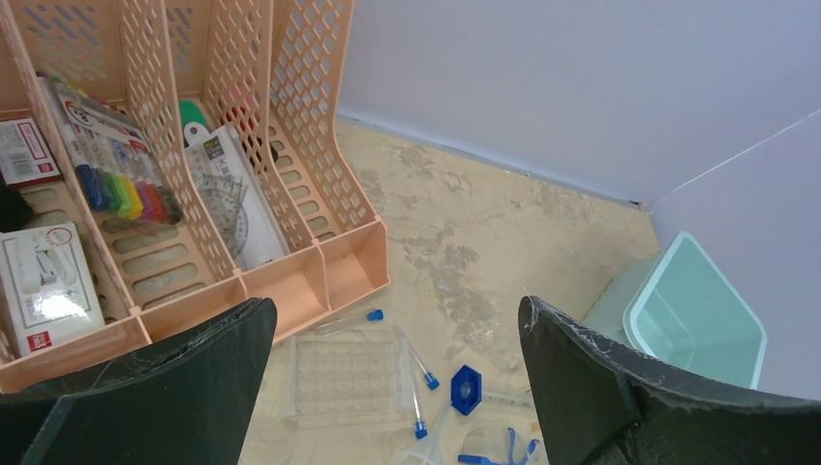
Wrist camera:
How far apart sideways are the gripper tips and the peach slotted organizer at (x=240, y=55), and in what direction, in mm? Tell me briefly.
It comes to 162 mm to the left.

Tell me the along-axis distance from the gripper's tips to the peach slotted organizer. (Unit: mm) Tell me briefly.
Approx. 315 mm.

